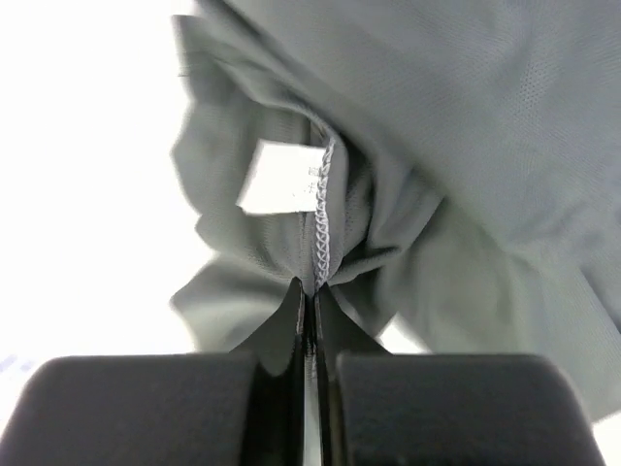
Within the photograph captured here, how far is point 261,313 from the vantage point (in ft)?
0.717

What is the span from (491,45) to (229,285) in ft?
0.572

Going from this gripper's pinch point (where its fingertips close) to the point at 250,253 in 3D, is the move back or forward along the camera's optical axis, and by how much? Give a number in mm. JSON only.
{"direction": "forward", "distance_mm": 43}

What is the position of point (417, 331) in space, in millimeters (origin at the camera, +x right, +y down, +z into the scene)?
(59, 54, 216)

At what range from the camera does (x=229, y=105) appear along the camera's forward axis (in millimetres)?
188

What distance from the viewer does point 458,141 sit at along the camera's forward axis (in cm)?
16.1

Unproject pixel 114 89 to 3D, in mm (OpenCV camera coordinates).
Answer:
(-110, -81, 207)

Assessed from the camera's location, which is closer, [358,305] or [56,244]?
[358,305]

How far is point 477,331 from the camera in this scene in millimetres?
202

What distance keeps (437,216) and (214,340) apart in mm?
149

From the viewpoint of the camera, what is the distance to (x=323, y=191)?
15.5 cm

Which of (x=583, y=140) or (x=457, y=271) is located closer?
(x=583, y=140)

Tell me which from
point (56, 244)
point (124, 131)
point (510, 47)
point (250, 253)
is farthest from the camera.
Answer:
point (56, 244)

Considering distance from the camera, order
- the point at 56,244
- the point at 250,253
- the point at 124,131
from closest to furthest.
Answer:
1. the point at 250,253
2. the point at 124,131
3. the point at 56,244

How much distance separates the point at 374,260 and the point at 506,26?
111 mm

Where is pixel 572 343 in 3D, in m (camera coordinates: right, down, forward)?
(0.130, 0.053, 0.189)

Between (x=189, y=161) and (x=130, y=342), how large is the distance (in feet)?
0.491

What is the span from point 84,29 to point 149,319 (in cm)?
17.9

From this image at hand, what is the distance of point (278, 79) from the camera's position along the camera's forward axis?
0.554 ft

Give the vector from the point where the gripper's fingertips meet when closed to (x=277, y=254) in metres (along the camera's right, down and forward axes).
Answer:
(-0.016, -0.011, 0.034)

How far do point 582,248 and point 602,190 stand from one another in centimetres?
2.7

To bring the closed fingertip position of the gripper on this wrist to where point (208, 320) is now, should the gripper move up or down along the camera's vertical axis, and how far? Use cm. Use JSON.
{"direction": "down", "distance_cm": 3.1}

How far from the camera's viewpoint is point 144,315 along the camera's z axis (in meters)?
0.261

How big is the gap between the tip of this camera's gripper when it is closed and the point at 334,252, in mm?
17

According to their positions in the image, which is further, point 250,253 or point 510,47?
point 250,253

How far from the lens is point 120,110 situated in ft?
0.693

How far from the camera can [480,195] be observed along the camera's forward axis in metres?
0.169
